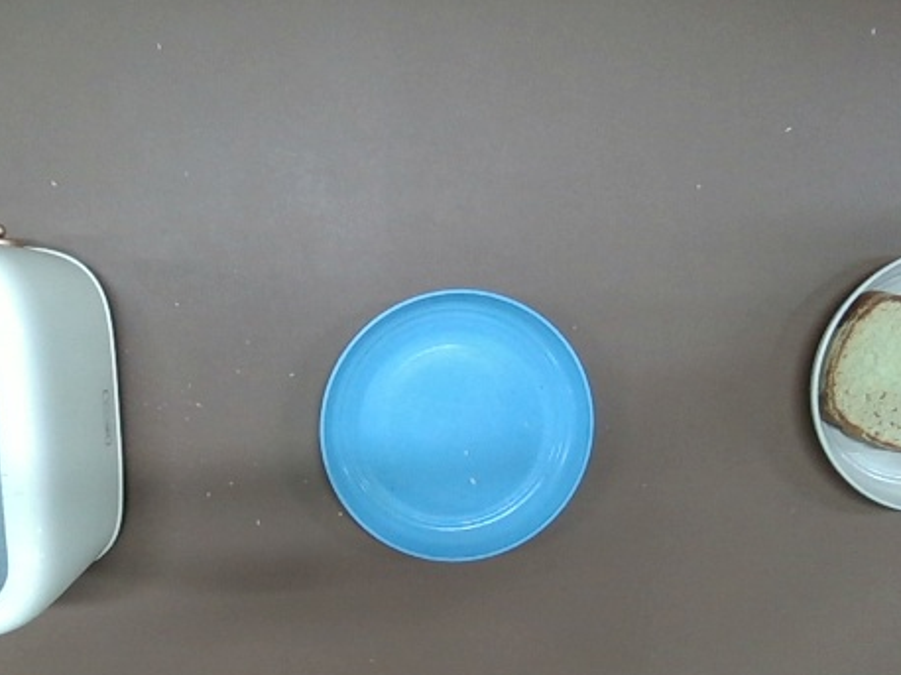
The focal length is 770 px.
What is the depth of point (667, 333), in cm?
56.8
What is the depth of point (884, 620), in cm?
60.7
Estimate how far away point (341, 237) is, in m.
0.55
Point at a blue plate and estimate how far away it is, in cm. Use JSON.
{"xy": [459, 400], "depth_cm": 56.5}
